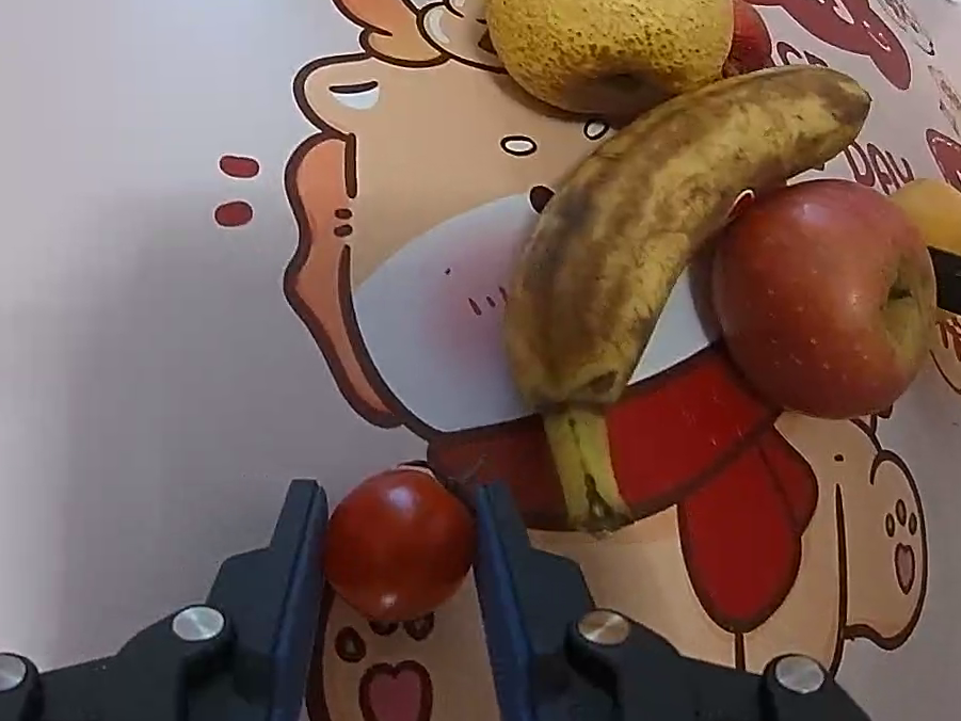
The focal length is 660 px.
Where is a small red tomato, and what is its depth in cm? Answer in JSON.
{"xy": [399, 544], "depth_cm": 10.4}
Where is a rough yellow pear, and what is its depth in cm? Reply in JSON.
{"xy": [607, 16], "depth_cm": 14.3}
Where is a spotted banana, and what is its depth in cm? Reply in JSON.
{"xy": [650, 245], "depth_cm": 13.5}
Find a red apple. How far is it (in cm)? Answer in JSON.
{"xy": [820, 299], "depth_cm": 12.7}
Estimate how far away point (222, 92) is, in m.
0.168
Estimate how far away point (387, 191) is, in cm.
16.6
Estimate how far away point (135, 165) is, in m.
0.153
